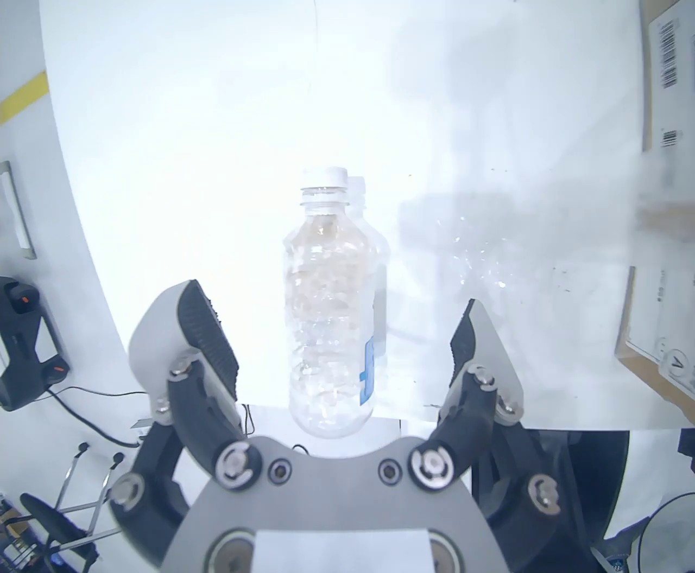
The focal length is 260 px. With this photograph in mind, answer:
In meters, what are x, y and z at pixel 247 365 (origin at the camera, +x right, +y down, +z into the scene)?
(-0.091, 0.077, 0.261)

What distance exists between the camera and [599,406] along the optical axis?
192 mm

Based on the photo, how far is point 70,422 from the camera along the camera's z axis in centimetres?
145.6

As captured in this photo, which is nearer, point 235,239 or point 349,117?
point 349,117

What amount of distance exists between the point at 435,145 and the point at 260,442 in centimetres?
19.2

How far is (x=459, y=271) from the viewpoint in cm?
19.1

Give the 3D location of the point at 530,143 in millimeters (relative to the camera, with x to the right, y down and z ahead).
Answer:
(123, -93, 157)

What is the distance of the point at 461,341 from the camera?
0.11 meters

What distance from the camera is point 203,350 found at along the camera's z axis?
3.59 inches

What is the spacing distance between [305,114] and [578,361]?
275 mm

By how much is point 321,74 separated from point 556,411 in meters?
0.32

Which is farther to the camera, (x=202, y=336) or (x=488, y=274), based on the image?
(x=488, y=274)

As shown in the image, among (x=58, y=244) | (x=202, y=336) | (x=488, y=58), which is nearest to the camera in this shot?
(x=202, y=336)

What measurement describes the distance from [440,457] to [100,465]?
235.6 cm

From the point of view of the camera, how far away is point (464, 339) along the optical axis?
4.27 inches

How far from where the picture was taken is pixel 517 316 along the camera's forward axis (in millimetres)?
190

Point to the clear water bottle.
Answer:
(326,255)

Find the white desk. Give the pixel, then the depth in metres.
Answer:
[217,108], 0.194 metres

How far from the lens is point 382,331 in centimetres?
21.8
